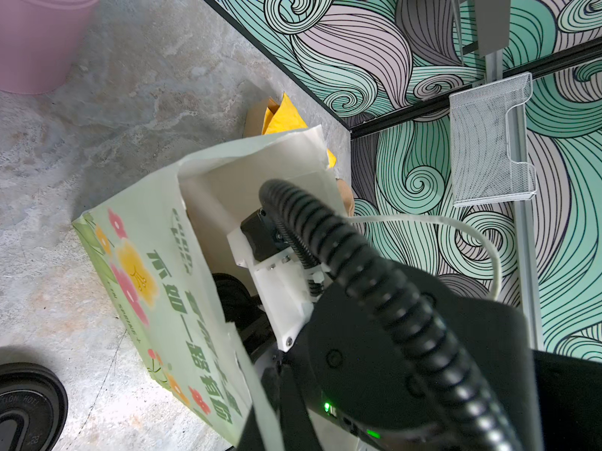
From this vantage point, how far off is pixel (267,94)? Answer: About 0.552 meters
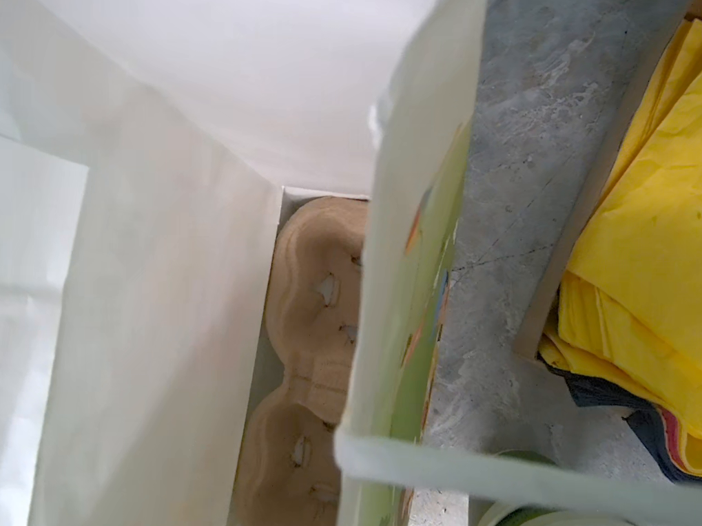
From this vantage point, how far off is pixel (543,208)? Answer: About 0.320 meters
